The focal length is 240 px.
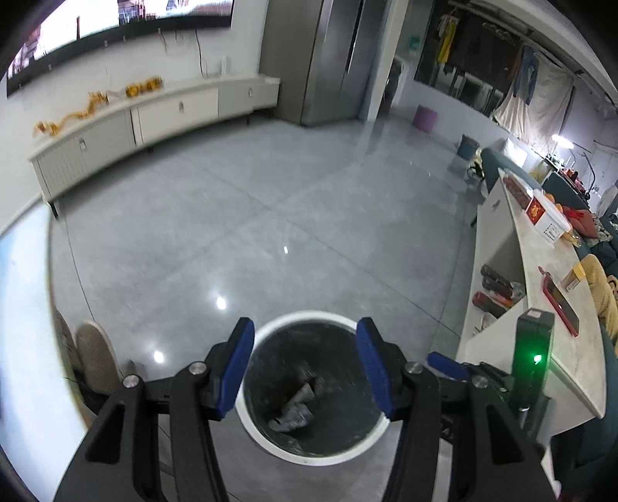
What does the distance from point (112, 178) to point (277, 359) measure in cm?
135.7

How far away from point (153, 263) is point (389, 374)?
0.816 meters

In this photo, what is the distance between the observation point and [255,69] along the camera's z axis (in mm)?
1506

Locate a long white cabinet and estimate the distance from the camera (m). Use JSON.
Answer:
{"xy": [128, 120], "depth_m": 0.829}

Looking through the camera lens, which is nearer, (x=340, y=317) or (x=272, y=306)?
(x=340, y=317)

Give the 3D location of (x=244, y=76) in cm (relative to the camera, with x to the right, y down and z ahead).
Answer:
(-45.6, -136.0, 132.7)

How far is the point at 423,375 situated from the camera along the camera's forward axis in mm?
74

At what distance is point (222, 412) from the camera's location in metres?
0.069

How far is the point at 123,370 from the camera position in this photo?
1.472ft

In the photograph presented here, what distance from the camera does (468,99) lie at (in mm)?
2248

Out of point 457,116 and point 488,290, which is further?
point 457,116

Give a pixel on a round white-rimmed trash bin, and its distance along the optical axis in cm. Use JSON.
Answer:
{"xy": [340, 458], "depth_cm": 23.5}

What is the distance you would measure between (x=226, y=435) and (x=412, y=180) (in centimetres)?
162.7

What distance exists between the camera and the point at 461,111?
2400mm

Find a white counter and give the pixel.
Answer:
[537, 278]

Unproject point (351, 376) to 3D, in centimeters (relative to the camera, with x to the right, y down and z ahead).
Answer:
(9.1, 23.1, 42.6)

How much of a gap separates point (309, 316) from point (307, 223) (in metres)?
0.600

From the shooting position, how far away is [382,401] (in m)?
0.076

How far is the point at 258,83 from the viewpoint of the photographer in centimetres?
135.2

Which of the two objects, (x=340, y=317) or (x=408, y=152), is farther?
(x=408, y=152)
